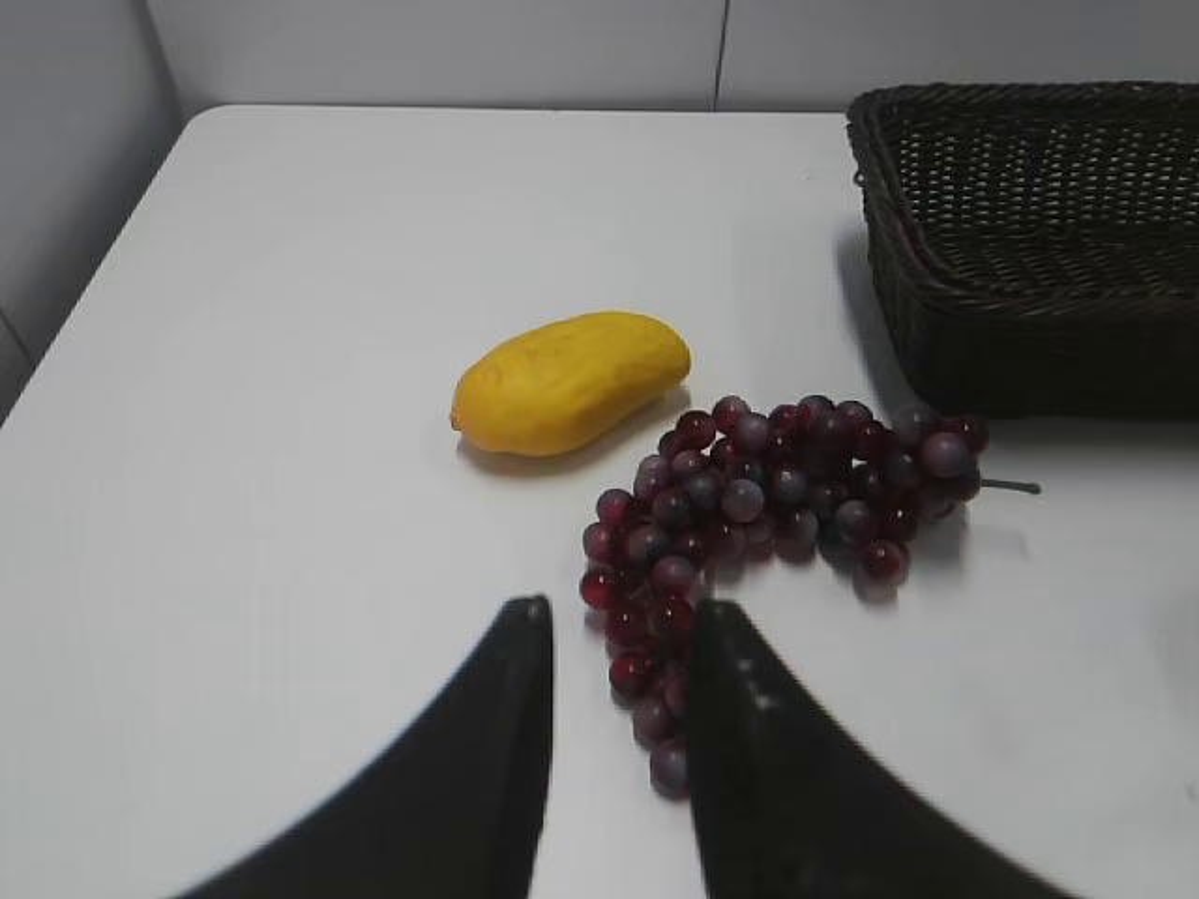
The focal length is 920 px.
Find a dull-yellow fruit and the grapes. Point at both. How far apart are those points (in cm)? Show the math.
Dull-yellow fruit: pixel (568, 383), depth ~ 42.0 cm
Grapes: pixel (769, 515), depth ~ 40.1 cm
Gap across the image ~ 10.6 cm
Depth gap = 42.0 - 40.1 = 1.9 cm
Straight-line distance = sqrt(gap across the image**2 + depth gap**2) = sqrt(10.6**2 + 1.9**2) = 10.8 cm
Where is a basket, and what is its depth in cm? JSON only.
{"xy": [1031, 244], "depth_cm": 58.5}
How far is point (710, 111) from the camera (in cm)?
71.9
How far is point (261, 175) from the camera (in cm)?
61.4
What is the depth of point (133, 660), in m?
0.366
